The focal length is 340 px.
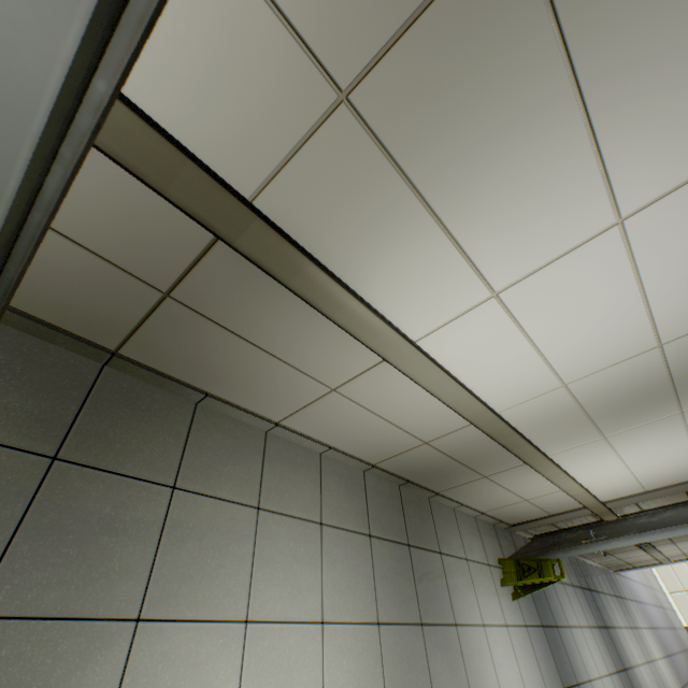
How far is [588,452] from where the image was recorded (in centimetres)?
287

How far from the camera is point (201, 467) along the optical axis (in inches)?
71.5

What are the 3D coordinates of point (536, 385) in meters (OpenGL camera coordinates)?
(1.17, -0.25, -2.09)

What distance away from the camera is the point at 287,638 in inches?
67.4

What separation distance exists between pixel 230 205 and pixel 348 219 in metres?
0.40

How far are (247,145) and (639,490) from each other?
4.87 metres

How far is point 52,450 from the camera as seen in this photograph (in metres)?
1.38

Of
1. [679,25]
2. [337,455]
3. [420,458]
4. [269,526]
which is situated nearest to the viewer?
[679,25]

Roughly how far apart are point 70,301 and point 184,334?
45 centimetres

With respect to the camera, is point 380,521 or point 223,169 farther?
point 380,521

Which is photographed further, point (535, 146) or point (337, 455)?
point (337, 455)

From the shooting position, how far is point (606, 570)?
300 inches

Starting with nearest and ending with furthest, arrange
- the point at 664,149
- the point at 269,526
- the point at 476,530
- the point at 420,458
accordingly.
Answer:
the point at 664,149
the point at 269,526
the point at 420,458
the point at 476,530

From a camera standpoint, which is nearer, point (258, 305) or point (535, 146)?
point (535, 146)

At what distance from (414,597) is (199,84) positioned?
317 centimetres

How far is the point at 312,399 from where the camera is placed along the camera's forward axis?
2061 millimetres

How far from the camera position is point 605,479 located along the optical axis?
3387mm

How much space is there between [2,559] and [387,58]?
1.94m

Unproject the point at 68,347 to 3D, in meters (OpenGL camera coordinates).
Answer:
(-1.28, -0.02, -1.60)

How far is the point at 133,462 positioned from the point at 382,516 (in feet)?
6.22

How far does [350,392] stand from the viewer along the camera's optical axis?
2.04 metres

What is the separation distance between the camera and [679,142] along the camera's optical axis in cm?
110

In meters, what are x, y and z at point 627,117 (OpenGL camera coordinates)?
(0.86, 0.69, -1.04)
